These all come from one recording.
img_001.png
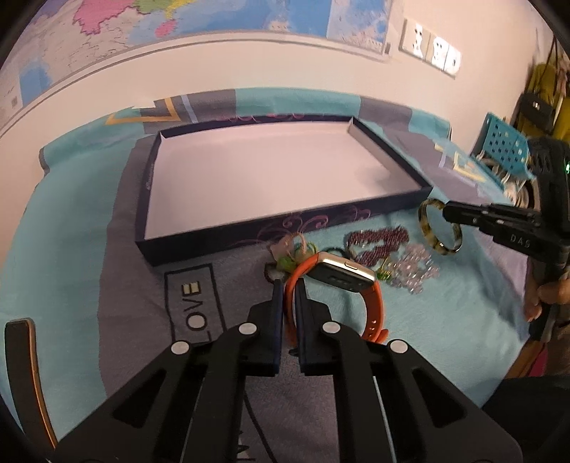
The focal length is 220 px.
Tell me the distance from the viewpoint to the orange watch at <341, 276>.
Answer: about 12.8 cm
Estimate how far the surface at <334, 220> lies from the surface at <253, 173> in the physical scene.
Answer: about 10.3 cm
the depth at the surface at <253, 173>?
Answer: about 22.9 cm
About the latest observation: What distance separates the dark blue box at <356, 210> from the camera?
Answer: about 18.6 cm
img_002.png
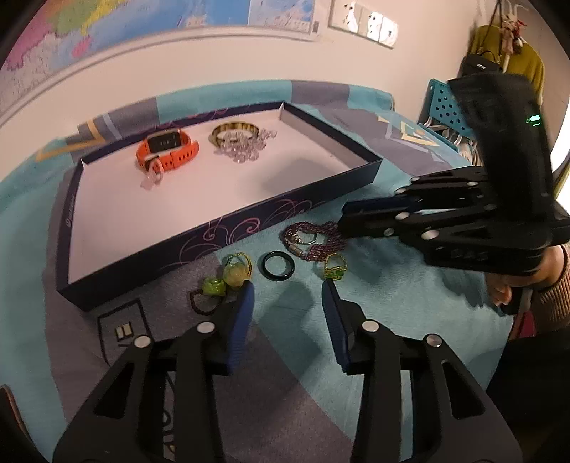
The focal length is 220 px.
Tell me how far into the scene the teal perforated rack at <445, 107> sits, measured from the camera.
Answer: about 59.1 cm
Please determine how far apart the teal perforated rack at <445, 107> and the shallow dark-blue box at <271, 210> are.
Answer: about 90.5 cm
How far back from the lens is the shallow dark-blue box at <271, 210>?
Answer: about 15.2 cm
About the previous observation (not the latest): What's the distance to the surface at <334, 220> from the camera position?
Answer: about 18.5 cm
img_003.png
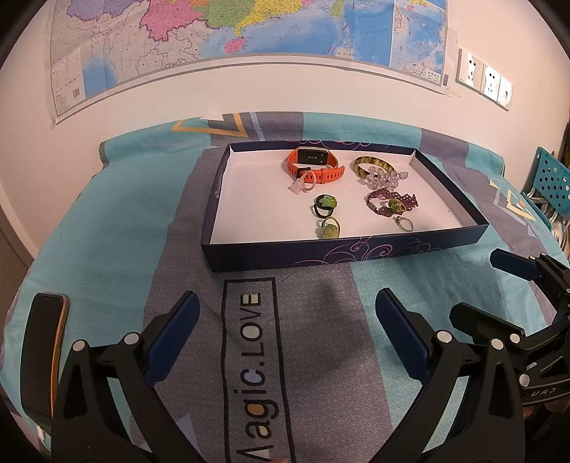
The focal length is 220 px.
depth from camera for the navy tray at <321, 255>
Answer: about 16.3 cm
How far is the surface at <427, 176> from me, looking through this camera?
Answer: about 28.1 cm
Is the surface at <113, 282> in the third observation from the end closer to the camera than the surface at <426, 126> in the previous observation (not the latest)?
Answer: yes
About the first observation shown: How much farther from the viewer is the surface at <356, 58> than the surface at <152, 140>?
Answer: about 5.7 cm
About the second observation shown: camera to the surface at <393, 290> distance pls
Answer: about 14.4 cm
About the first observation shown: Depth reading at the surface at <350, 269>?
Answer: about 12.6 cm
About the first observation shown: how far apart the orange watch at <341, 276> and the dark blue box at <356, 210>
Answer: about 7.8 cm
